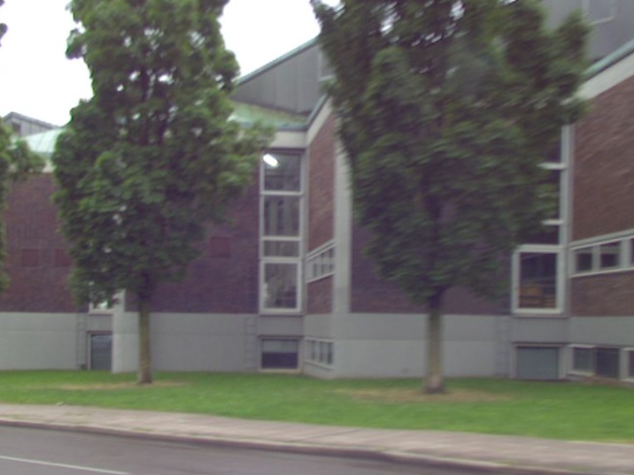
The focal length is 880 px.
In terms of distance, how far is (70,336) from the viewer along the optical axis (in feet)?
127

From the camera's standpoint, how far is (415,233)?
1927cm

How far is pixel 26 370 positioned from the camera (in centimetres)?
3812

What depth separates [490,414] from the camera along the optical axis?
16.9 meters

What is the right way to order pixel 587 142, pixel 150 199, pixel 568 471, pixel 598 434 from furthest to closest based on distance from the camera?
pixel 587 142 > pixel 150 199 > pixel 598 434 > pixel 568 471

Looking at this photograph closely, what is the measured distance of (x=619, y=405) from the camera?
18005 mm

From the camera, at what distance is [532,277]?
107 ft

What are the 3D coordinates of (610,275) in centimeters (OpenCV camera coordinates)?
(796, 107, 2476)

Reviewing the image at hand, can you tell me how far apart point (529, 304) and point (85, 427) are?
15.8m

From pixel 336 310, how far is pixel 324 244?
325 centimetres

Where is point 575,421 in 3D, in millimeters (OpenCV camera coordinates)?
(4493, 3146, 15555)

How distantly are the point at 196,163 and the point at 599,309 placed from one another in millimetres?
12686

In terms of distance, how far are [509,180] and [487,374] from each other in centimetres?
921

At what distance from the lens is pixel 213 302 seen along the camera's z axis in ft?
107

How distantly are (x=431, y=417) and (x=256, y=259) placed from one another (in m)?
17.5

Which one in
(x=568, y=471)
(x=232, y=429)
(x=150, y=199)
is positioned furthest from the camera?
(x=150, y=199)

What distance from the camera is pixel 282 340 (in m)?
33.0

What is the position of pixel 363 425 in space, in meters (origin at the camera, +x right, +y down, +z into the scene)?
(0.83, 3.31, 15.78)

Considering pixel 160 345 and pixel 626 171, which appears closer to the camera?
pixel 626 171

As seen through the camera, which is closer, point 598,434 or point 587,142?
point 598,434

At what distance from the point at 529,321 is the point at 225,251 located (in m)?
11.6

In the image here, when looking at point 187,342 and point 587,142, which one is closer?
point 587,142

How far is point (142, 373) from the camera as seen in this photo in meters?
26.0
